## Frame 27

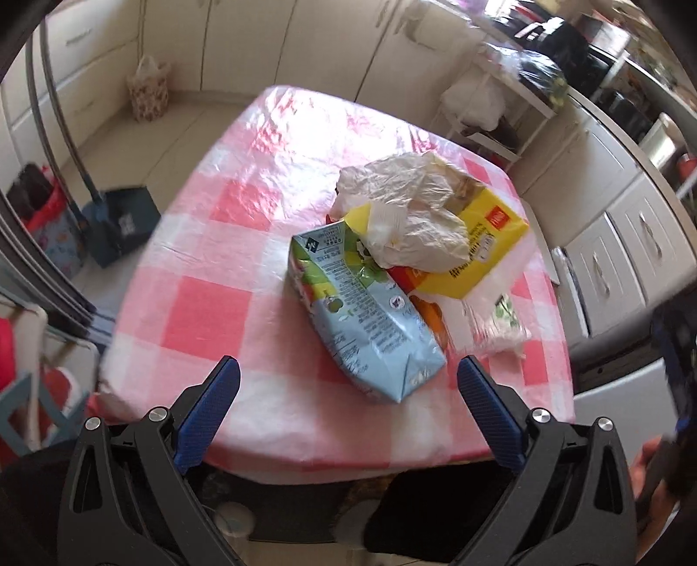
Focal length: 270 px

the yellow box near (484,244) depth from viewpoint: 17.2 cm
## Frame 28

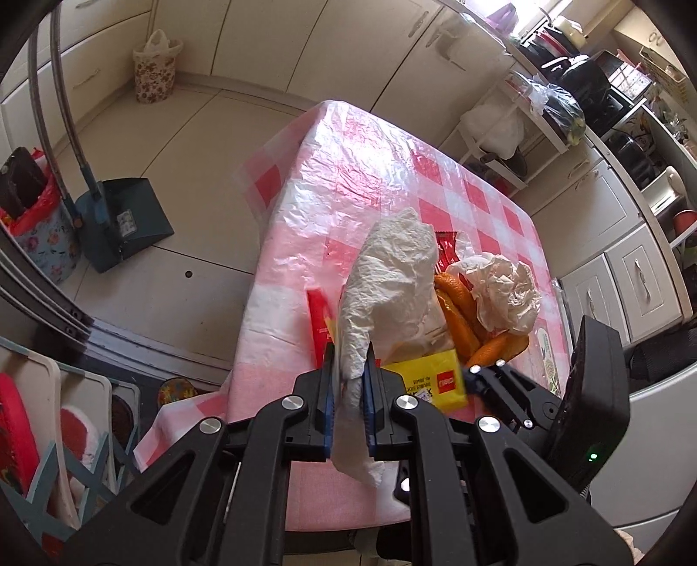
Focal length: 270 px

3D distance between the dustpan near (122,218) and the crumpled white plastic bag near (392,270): 76.0 cm
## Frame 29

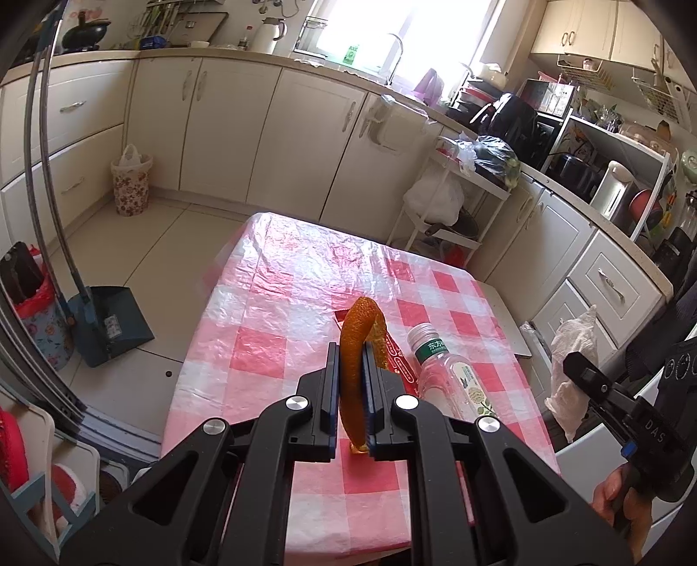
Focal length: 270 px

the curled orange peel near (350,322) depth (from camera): 12.1 cm
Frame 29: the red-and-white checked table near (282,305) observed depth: 33.2 cm
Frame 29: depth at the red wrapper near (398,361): 32.8 cm
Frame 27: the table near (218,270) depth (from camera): 19.0 cm
